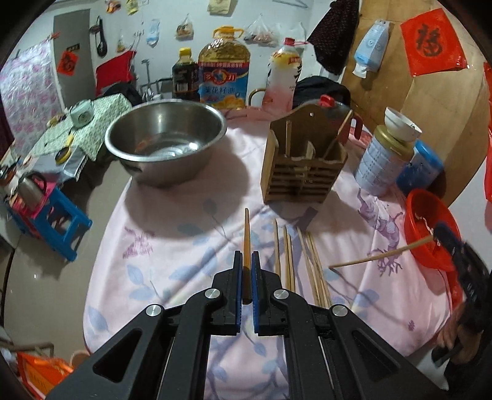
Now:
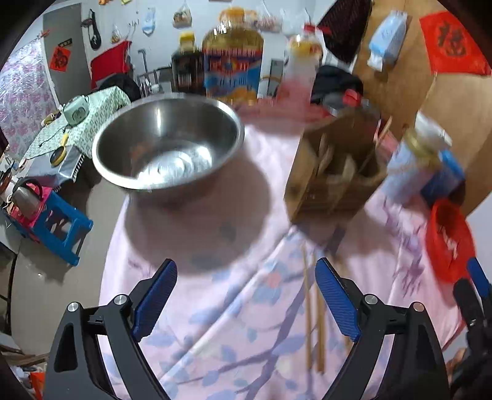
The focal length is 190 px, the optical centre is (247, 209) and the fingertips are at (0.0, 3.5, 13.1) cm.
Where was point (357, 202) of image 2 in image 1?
[325, 185]
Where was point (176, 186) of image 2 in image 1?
[168, 162]
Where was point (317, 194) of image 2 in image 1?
[283, 172]
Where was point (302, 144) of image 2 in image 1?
[270, 132]
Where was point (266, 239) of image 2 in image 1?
[242, 213]
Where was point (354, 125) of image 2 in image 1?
[314, 114]
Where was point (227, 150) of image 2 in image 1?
[212, 139]
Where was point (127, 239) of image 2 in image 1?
[126, 211]
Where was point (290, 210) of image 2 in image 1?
[264, 190]
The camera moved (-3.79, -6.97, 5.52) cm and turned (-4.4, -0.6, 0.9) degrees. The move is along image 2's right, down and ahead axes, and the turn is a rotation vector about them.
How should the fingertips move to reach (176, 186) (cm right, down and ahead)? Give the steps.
In image 1: (168, 162)
Lens distortion: too large to triangulate
Estimated depth: about 22.3 cm
Right of the camera: about -8.8 cm
Down from the camera: about -2.8 cm
From the fingertips = (right, down, depth) - fingertips = (-8.8, -2.8, 22.3) - (0.0, 3.5, 13.1) = (-8.8, -6.3, 9.2) cm
If I closed now, would that point be between the fingertips? no
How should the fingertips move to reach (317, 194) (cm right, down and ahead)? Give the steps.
In image 1: (283, 172)
Lens distortion: small
Without the rotation = (283, 172) rotated by (4.4, 0.6, -0.9) degrees = (285, 156)
Disparity in y = 156 - 194 = -38 px
Pixels from centre = 156 - 209 = -53 px
Depth = (focal length * move down - pixels from centre * move ahead) / disparity = (190 * (-6.97) - (-53) * 5.52) / (-38) = (-1324.3 - (-292.56)) / (-38) = -1031.74 / (-38) = 27.2 cm
Right of the camera: about 10.5 cm
Down from the camera: about -2.3 cm
From the fingertips = (right, down, depth) - fingertips = (10.5, -2.3, 27.2) - (0.0, 3.5, 13.1) = (10.5, -5.8, 14.1) cm
If I closed now, would that point be between the fingertips? no
